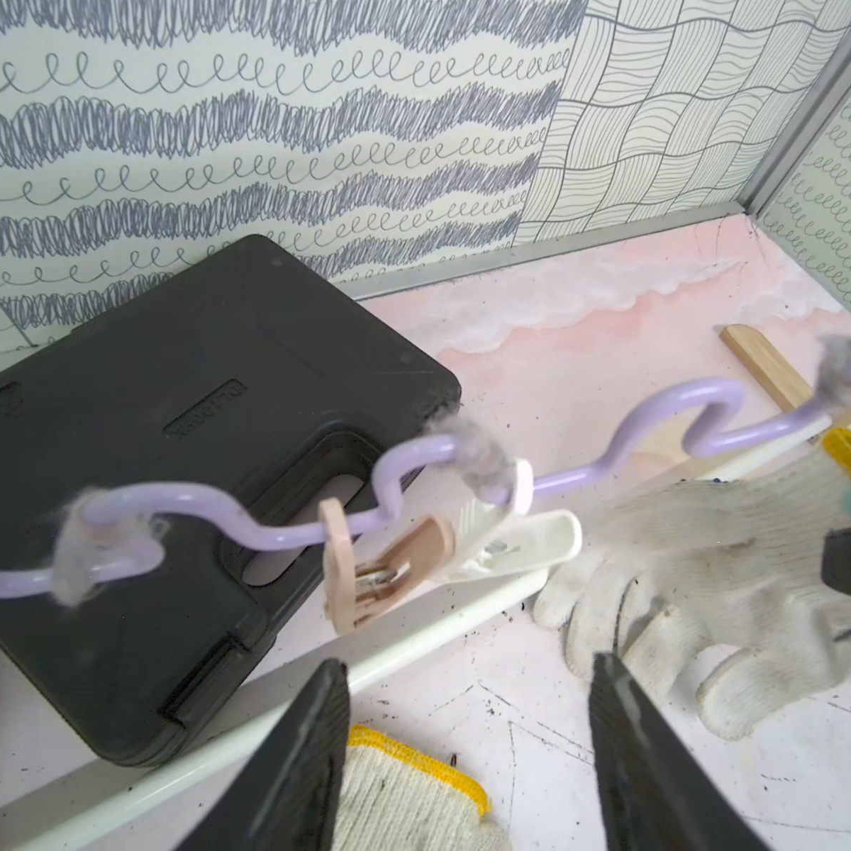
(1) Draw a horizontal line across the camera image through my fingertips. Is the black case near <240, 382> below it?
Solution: No.
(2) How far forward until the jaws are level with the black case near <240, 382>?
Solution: 7.1 in.
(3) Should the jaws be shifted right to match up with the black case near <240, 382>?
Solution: No.
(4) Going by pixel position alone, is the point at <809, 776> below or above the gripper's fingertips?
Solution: Below.
